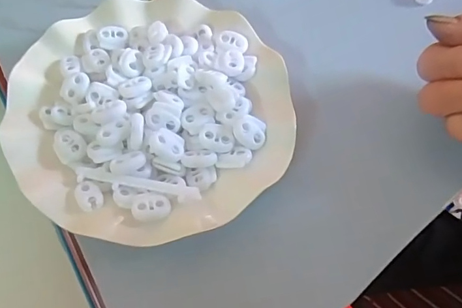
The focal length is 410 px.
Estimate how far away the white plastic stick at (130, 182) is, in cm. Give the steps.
Edge pixels: (76, 175), (200, 194)
Physical size ~ 7.3 cm
Size in the image = sqrt((200 - 76)**2 + (194 - 175)**2) = 125 px
Depth = focal length * physical size / size in the image = 410 * 7.3 / 125 = 23.9 cm
